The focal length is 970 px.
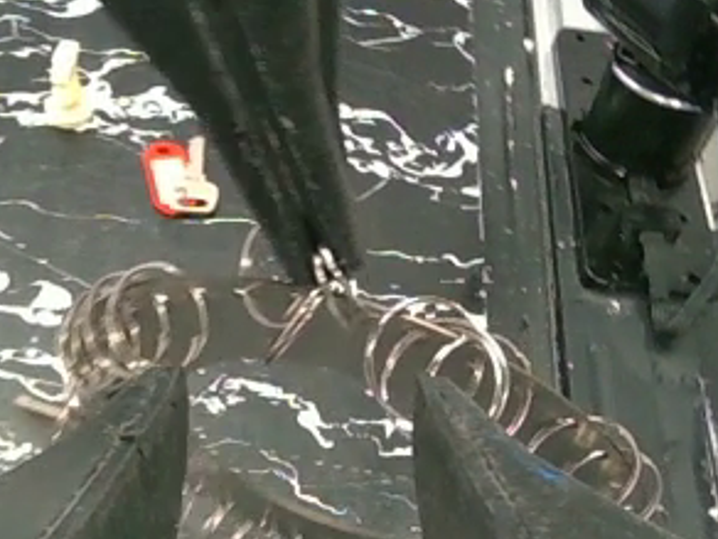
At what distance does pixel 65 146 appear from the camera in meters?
0.49

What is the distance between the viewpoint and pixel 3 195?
46.5 cm

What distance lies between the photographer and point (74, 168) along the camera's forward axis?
0.48 metres

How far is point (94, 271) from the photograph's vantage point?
444 millimetres

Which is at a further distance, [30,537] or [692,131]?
[692,131]

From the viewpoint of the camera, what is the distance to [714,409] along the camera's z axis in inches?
17.48

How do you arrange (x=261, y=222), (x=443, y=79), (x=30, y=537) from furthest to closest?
(x=443, y=79)
(x=261, y=222)
(x=30, y=537)

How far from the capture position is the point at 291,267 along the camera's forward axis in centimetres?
16.1

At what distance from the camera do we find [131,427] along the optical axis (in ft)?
0.37

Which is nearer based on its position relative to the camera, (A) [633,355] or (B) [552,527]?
(B) [552,527]

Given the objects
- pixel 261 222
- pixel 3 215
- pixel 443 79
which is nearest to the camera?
pixel 261 222

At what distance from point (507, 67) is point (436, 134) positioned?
0.09 metres

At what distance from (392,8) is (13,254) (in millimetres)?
285

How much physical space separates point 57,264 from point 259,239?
0.10m

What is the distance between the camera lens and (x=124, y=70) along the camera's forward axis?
20.96 inches

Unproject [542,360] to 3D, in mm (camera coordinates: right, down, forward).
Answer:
(85, 43, 458)

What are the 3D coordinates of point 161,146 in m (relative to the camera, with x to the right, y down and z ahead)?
(-0.103, -0.064, 0.496)

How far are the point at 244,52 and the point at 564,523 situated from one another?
0.08m

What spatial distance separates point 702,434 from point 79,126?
1.115 ft

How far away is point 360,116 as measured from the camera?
1.758 feet

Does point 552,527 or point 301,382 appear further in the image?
point 301,382

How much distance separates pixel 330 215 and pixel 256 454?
26.2cm

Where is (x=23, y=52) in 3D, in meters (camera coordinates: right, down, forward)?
(-0.188, -0.121, 0.530)
